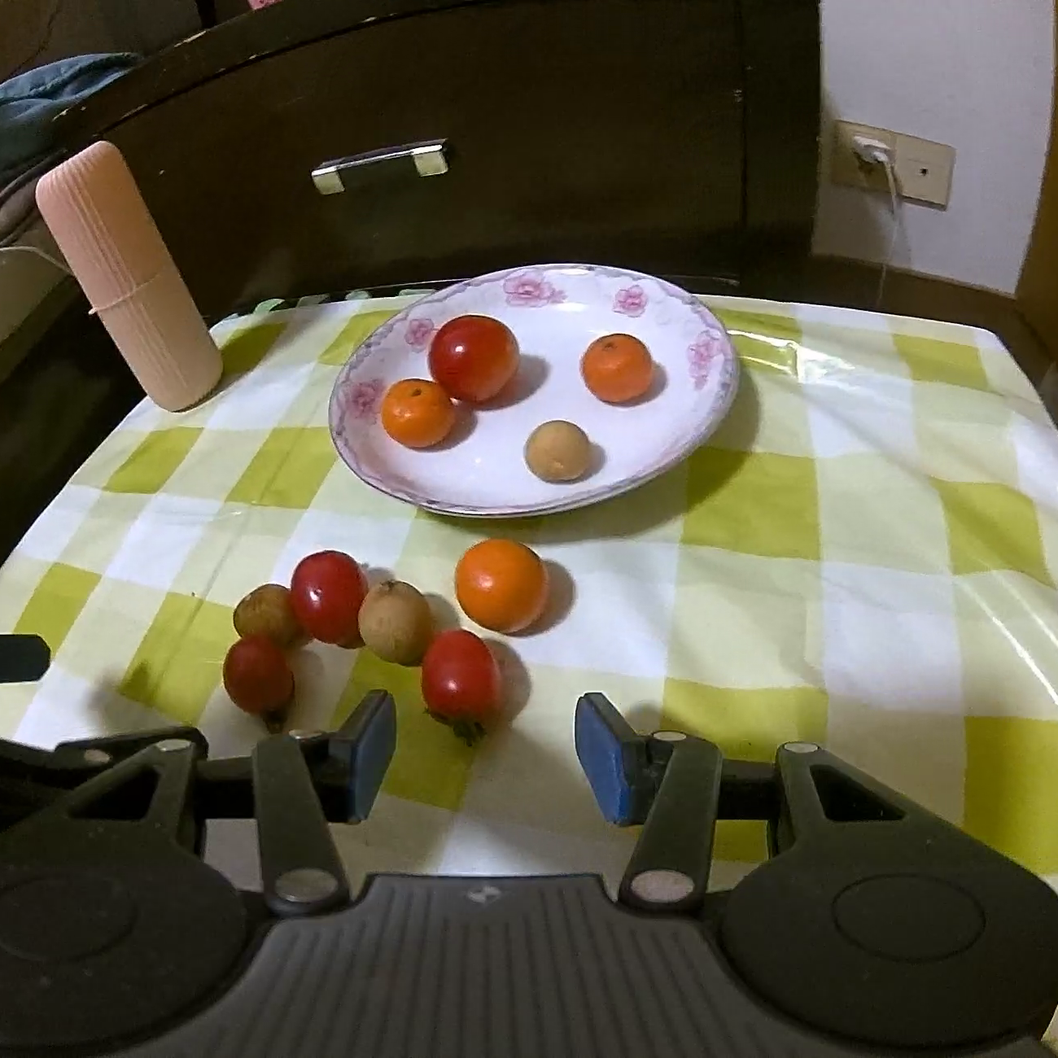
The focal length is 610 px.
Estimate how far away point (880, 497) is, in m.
0.211
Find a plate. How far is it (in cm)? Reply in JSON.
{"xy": [557, 310], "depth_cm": 31.2}
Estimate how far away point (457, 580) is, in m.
0.211
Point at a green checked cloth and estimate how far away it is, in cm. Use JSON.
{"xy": [873, 570], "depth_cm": 19.5}
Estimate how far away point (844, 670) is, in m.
0.177
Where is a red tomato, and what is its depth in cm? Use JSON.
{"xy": [475, 351], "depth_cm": 26.2}
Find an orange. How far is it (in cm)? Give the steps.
Location: (502, 582)
Opposite edges: (455, 585), (548, 585)
Apparent span = 548 - 455 = 93 px
Physical span ~ 3.2 cm
Depth = focal length * physical span / apparent span = 610 * 3.2 / 93 = 21.0 cm
